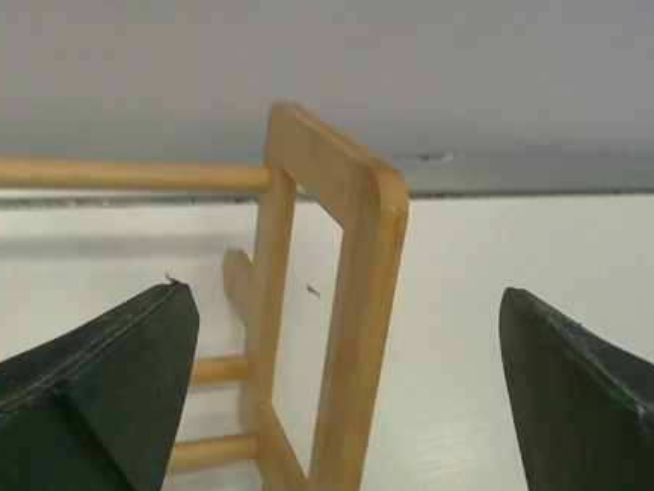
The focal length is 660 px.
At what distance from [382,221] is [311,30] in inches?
7.33

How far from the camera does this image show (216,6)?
1.133ft

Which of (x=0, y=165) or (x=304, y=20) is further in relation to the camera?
(x=304, y=20)

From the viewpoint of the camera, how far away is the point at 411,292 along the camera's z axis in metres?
0.50

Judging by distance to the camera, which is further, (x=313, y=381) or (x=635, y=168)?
(x=635, y=168)

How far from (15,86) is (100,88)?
45mm

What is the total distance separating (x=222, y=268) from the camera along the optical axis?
459 millimetres

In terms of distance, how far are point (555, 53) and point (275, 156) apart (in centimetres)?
23.8

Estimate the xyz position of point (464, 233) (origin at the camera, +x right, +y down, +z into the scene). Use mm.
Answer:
(115, -10, 542)

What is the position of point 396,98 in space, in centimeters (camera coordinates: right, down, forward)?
(5.0, -10.5, 46.4)

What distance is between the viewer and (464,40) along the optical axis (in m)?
0.41

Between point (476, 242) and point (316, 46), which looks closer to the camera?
point (316, 46)

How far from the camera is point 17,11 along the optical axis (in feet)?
1.06

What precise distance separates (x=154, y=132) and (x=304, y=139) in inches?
7.20

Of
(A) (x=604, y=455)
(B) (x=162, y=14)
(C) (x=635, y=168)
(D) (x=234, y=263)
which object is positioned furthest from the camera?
(C) (x=635, y=168)

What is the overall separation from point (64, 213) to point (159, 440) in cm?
34.5

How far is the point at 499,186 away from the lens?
582mm

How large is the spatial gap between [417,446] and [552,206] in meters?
0.26

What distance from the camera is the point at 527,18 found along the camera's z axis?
0.40m

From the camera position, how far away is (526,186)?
1.946 feet

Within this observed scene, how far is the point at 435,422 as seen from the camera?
1.525ft

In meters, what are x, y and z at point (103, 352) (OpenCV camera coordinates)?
(-0.034, 0.016, 0.102)

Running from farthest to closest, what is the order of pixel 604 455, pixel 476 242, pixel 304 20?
pixel 476 242 > pixel 304 20 > pixel 604 455
